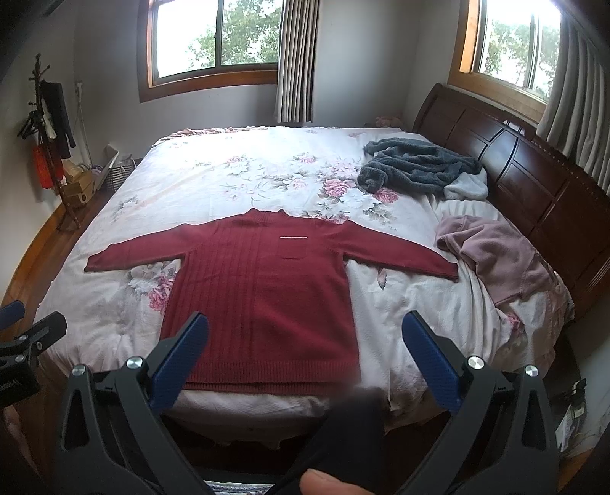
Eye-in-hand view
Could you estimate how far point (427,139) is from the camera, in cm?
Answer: about 132.2 centimetres
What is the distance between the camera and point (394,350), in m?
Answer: about 0.487 metres
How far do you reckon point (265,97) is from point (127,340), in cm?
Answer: about 211.0 centimetres
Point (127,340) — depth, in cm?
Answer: about 42.3 centimetres
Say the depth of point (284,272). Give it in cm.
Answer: about 62.9 centimetres
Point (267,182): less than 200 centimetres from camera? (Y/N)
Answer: Y
